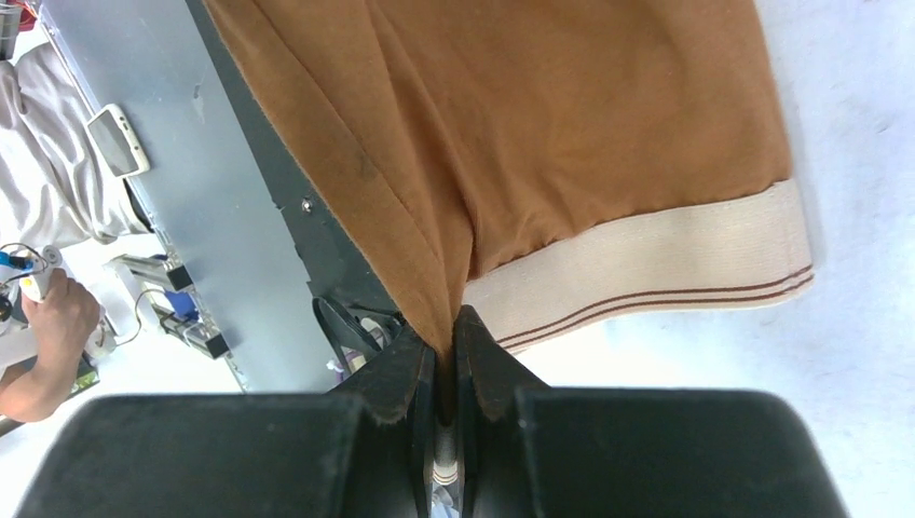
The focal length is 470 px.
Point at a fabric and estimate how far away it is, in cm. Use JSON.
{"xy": [493, 124], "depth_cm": 15.2}
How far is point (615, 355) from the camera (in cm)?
21.5
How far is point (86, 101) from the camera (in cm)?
61.3
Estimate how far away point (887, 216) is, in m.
0.13
